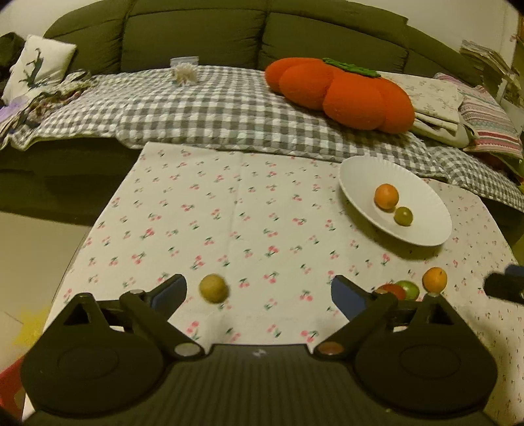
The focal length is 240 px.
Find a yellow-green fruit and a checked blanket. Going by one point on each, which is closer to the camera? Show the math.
Yellow-green fruit: pixel (214, 288), depth: about 22.5 cm
Checked blanket: pixel (203, 108), depth: about 42.4 cm
Comparison: 22.5 < 42.4
Closer: yellow-green fruit
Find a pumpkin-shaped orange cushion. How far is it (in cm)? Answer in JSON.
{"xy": [341, 88], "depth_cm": 39.4}
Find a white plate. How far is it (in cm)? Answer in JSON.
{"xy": [360, 177], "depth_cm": 38.5}
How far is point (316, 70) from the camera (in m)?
0.415
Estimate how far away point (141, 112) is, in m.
0.410
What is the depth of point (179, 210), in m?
0.316
